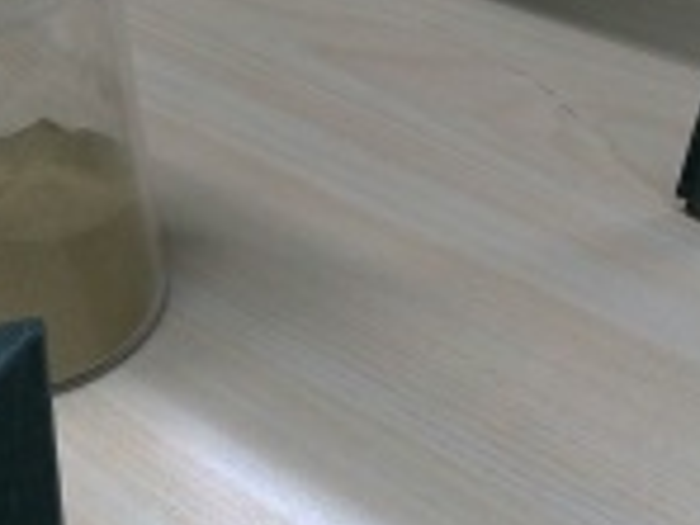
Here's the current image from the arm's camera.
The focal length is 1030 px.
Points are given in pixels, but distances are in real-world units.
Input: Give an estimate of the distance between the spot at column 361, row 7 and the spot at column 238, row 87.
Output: ~5.8 cm
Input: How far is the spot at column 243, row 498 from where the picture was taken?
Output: ~18.4 cm
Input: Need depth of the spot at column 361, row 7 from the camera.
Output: ~32.6 cm
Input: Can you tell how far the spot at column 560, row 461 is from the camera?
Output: ~18.8 cm
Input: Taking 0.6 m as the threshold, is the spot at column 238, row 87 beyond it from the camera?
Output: No
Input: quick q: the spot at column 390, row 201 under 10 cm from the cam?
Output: No
